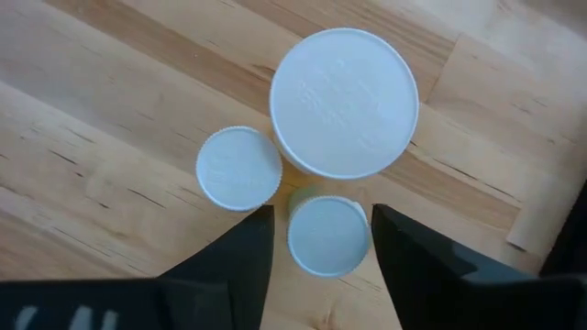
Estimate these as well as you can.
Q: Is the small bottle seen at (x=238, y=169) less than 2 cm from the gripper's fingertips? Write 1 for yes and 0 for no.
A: 0
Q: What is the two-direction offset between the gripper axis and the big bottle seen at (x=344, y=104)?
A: right by 0.3 cm, then up by 4.1 cm
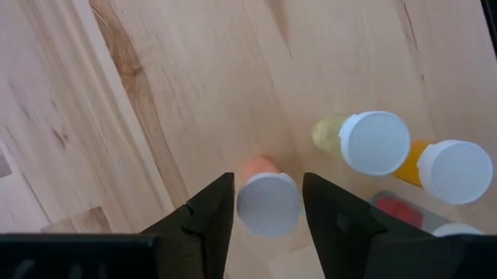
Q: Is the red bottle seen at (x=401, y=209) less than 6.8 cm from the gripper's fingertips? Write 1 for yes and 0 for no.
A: 0
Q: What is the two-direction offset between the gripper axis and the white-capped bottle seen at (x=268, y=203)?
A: left by 0.3 cm, then down by 0.3 cm
